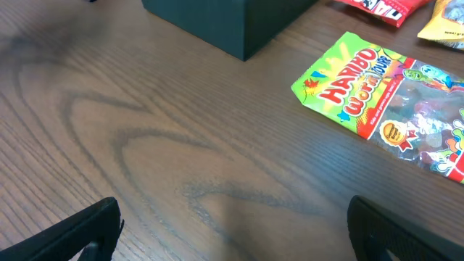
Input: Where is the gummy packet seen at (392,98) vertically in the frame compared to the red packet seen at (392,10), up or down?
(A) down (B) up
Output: A
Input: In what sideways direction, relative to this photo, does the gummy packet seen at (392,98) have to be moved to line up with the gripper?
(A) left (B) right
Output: A
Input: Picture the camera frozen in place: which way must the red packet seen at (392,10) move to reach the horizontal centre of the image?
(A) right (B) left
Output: B
